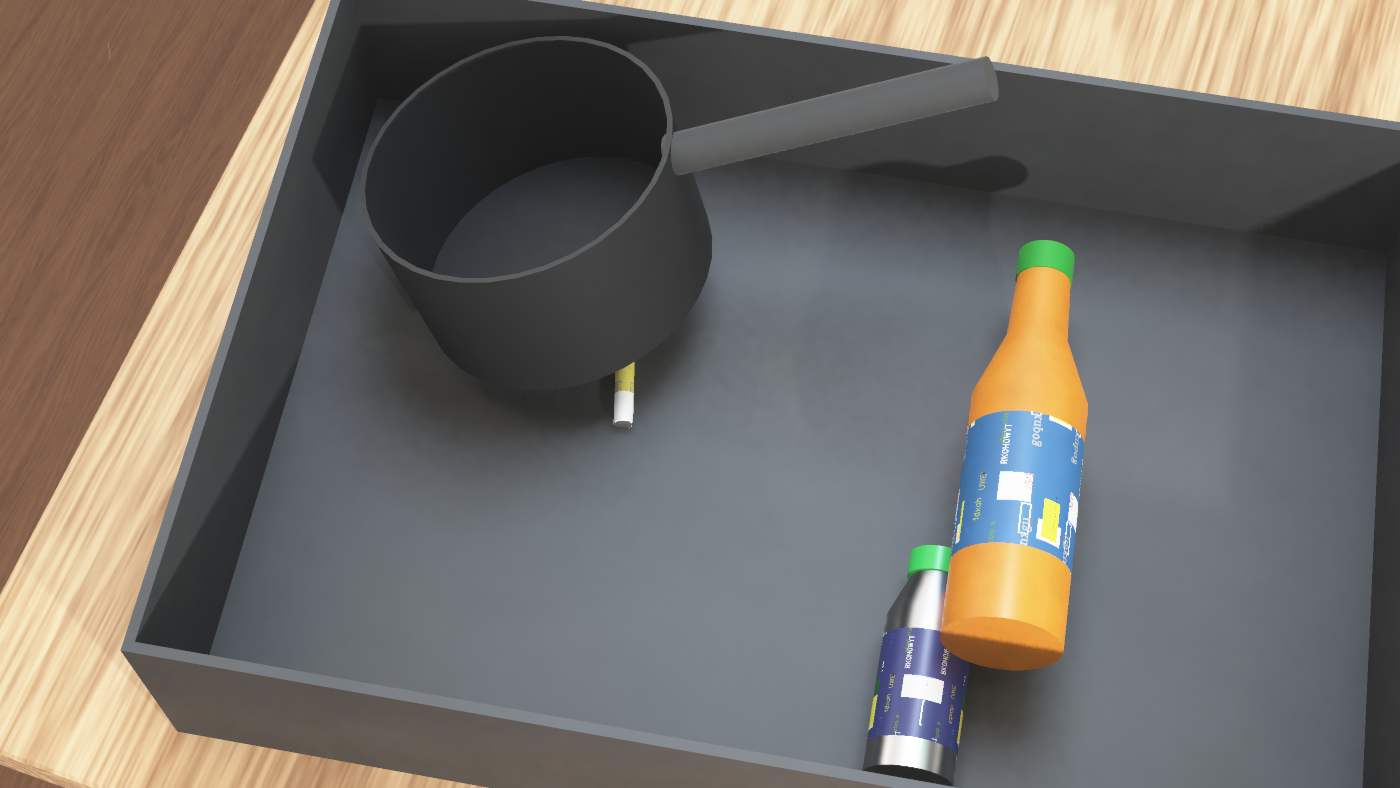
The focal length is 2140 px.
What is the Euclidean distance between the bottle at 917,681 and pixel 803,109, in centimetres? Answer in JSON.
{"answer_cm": 28.8}

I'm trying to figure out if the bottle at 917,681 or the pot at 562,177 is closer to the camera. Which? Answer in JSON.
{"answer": "bottle"}

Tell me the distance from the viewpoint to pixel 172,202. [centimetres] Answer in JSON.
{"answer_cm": 222.4}

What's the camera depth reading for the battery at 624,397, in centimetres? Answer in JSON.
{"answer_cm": 116.4}

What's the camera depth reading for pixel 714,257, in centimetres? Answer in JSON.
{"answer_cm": 121.6}

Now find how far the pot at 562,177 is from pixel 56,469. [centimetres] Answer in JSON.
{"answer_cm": 104.2}

